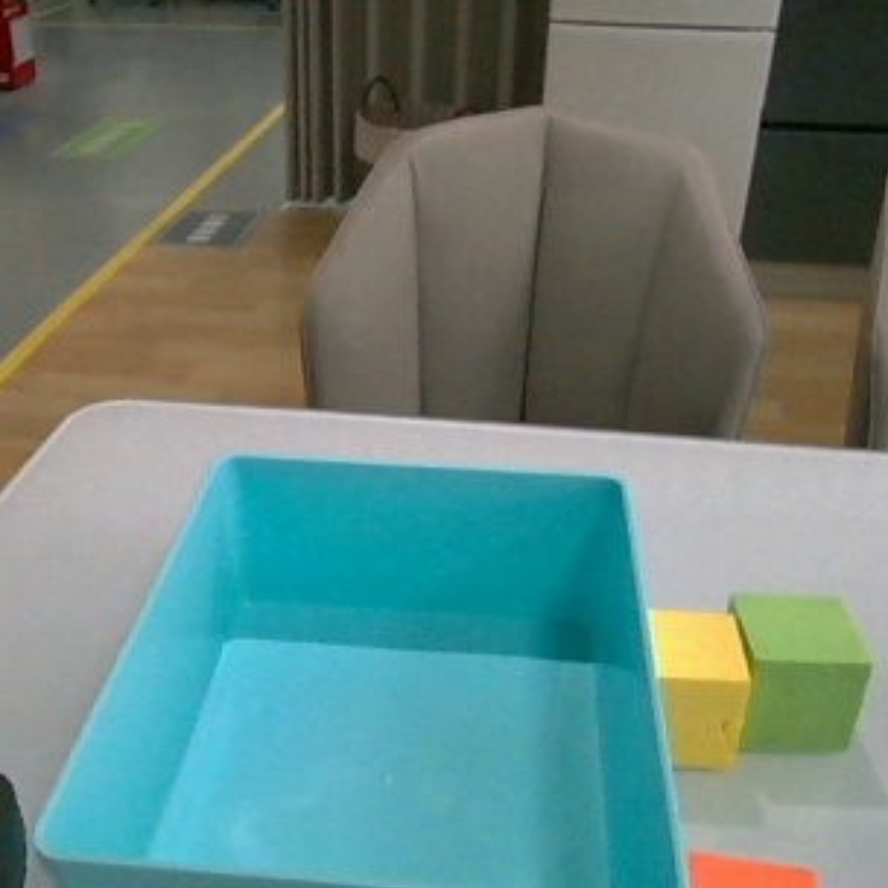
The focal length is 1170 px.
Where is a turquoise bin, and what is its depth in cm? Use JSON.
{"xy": [363, 795], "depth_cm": 60.1}
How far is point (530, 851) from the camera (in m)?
0.565
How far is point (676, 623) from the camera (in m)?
0.623
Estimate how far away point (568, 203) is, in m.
1.035
